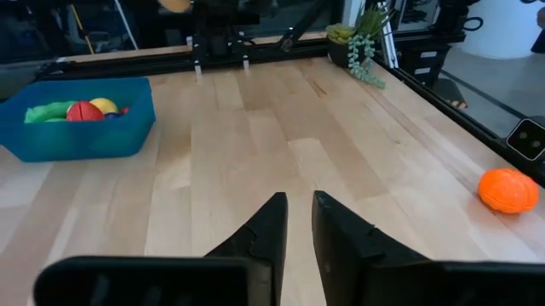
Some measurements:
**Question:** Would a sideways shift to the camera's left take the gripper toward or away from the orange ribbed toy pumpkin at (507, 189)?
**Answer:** away from

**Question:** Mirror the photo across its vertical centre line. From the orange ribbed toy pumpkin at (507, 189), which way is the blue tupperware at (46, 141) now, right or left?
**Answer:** right

